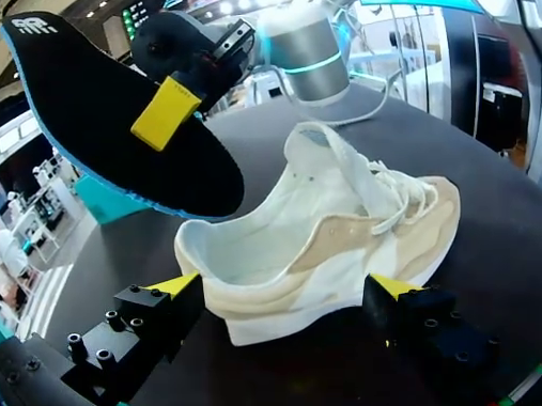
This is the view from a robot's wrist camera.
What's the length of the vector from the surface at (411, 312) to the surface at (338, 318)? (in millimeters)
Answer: 143mm
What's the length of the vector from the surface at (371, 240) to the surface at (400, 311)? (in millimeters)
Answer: 82mm
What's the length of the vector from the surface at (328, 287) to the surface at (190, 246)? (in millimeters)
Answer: 103mm
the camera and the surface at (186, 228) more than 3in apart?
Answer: Yes
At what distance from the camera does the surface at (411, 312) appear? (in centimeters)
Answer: 6.2cm
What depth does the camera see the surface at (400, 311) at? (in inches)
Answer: 2.7in
